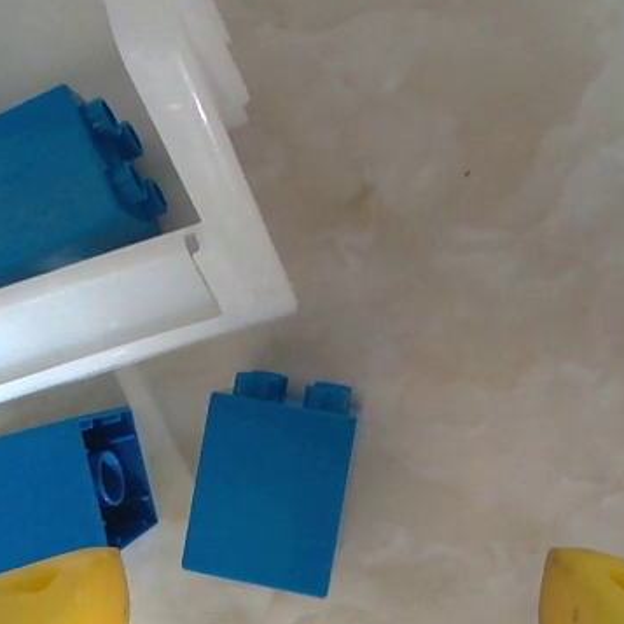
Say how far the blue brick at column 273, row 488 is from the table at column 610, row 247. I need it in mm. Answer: 102mm
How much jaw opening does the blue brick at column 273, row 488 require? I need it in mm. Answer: 31mm
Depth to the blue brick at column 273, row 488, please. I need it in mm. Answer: 144mm
